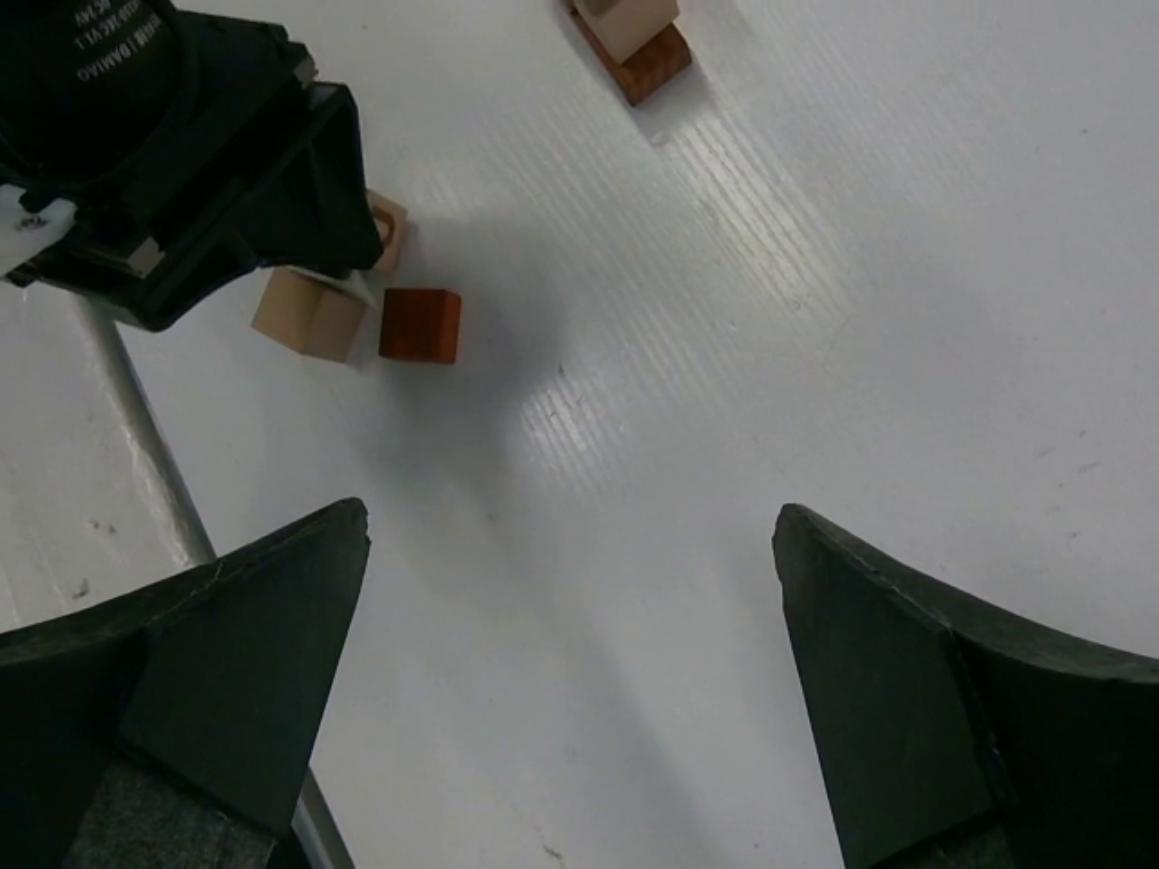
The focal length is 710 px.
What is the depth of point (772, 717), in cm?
26.0
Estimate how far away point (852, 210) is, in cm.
26.0
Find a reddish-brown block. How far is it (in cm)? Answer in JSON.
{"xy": [421, 317], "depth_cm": 29.6}
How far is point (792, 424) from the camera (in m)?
0.263
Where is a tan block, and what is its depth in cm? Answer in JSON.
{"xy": [312, 317], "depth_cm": 29.5}
